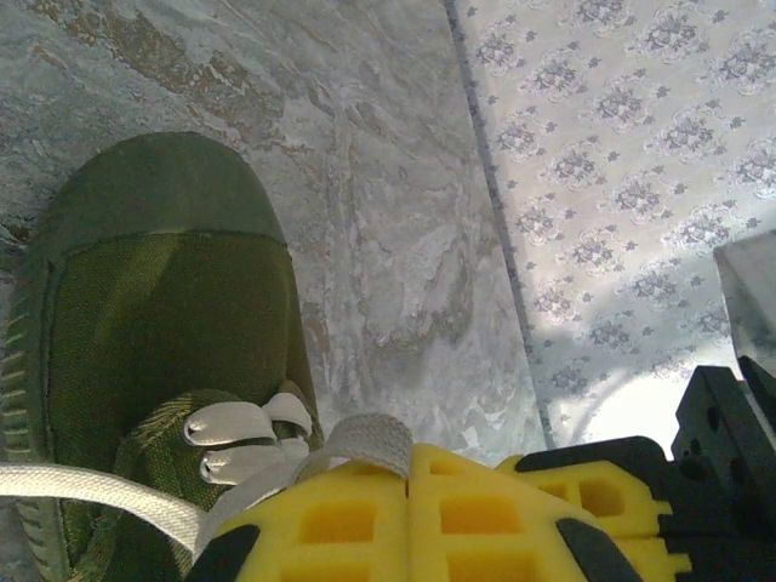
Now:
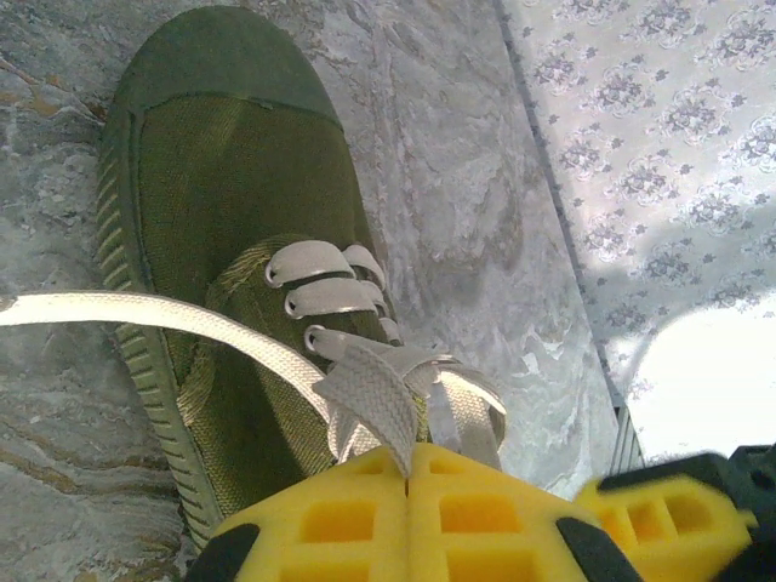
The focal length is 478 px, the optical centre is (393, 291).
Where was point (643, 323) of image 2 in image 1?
[584, 386]
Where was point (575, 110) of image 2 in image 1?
[533, 179]
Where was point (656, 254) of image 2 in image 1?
[600, 322]
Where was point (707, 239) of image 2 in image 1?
[647, 313]
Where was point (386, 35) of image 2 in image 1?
[348, 116]
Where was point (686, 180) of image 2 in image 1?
[631, 255]
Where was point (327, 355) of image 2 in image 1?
hidden
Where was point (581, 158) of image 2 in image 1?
[536, 224]
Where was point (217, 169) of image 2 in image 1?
[142, 311]
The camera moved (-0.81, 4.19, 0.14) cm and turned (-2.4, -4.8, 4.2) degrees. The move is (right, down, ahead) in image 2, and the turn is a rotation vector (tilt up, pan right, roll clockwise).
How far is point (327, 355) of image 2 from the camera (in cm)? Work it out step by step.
Same point in image 1: hidden, so can't triangulate
Depth ~ 12.3 cm
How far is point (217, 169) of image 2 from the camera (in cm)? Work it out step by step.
Same point in image 1: (142, 311)
Lens distortion: small
Corrected for the turn = (142, 311) rotated by (2.4, 4.8, -4.2) degrees = (193, 307)
Shift in y = 307 - 169 = 138 px
Pixels from centre = 307 - 291 = 16 px
Depth = (focal length * move down - pixels from centre * move ahead) / shift = (478 * 4.19 - 16 * 0.14) / 138 = (2002.82 - 2.24) / 138 = 2000.58 / 138 = 14.5 cm
